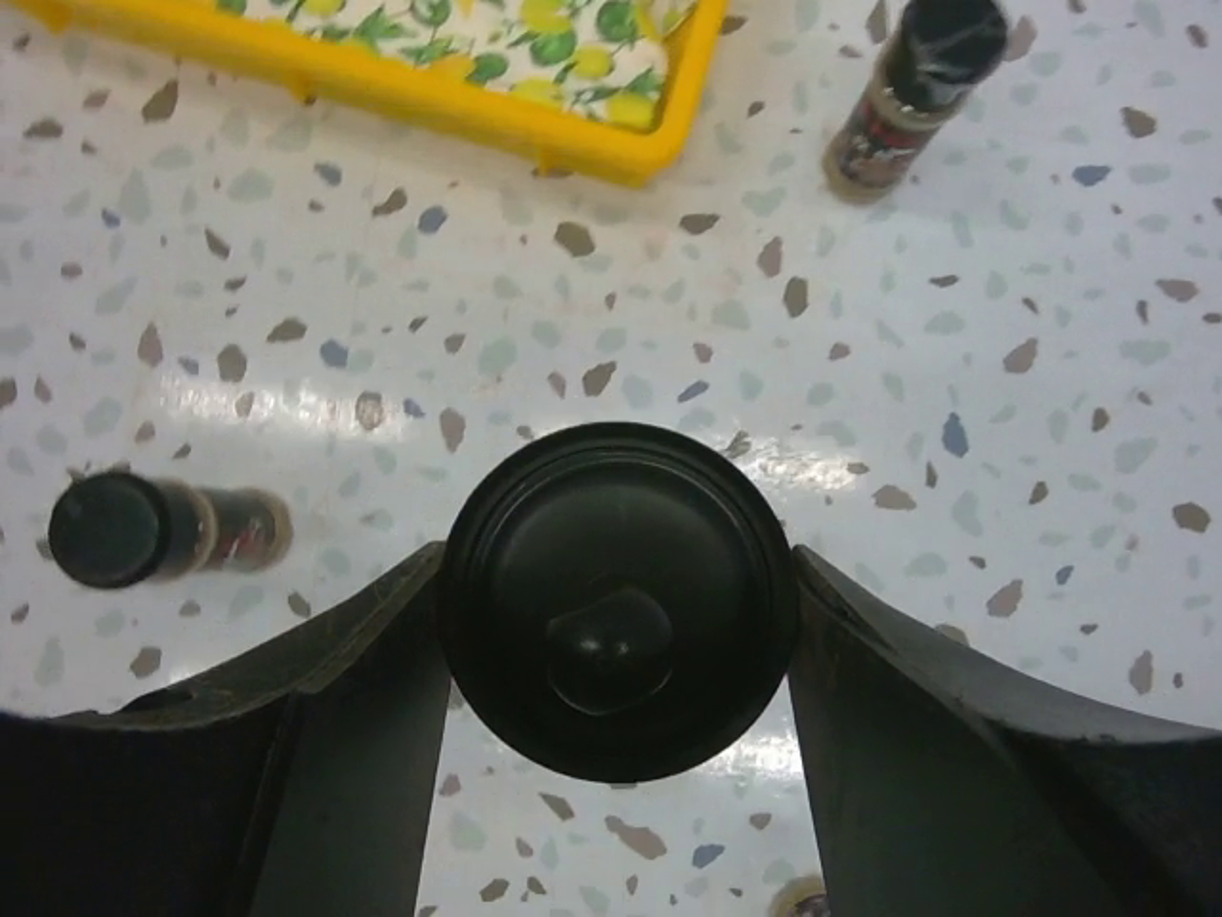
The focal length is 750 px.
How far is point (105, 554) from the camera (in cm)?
24.8
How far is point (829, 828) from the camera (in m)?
0.111
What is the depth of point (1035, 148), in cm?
38.0
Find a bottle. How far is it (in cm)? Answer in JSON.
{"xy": [125, 530], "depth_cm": 24.9}
